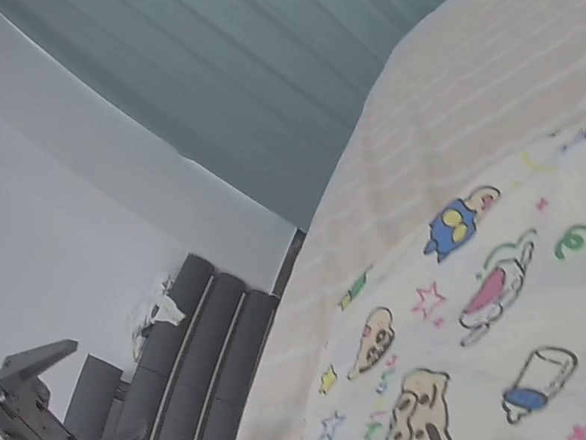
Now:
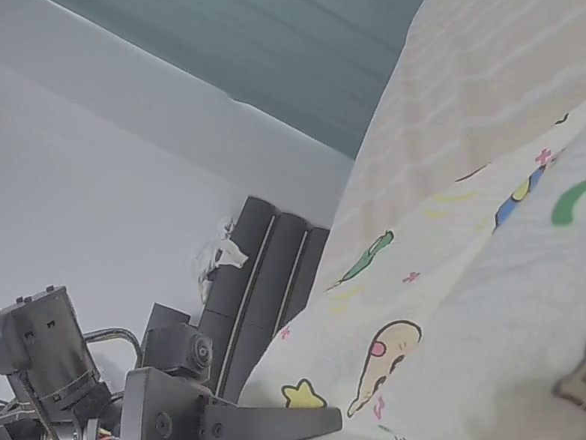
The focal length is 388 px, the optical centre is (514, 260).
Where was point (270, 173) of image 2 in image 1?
[213, 232]
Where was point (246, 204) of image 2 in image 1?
[186, 261]
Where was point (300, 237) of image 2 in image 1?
[237, 299]
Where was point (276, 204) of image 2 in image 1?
[215, 263]
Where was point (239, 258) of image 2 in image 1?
[176, 316]
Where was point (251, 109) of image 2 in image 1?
[199, 166]
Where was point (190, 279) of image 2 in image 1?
[124, 334]
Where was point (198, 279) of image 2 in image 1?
[132, 335]
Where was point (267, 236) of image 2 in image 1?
[205, 295]
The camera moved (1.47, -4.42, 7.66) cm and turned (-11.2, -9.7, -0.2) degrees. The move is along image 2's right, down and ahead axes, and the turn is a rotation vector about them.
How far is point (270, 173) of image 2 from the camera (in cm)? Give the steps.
In image 1: (213, 232)
Lens distortion: too large to triangulate
Depth ~ 175.5 cm
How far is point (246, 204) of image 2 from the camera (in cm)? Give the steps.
In image 1: (186, 261)
Lens distortion: too large to triangulate
Depth ~ 163.7 cm
